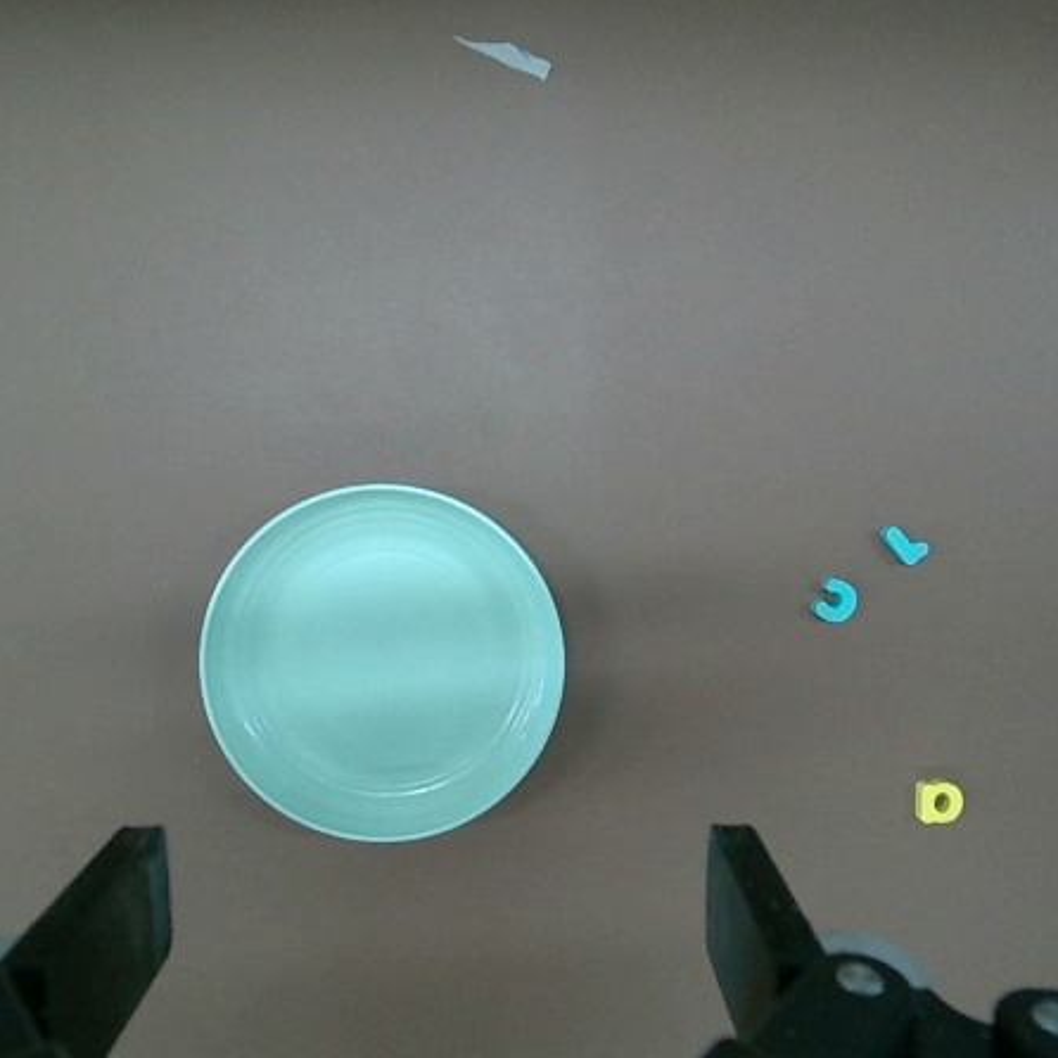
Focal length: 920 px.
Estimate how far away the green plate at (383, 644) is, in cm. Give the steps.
Physical size ~ 19.8 cm
Edge pixels: (200, 663), (563, 663)
Size in pixels = 563 - 200 = 363 px
Distance from the camera = focal length * physical size / size in pixels = 920 * 19.8 / 363 = 50.2 cm
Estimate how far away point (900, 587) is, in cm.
53.4
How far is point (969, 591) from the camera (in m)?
0.536
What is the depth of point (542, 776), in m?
0.535
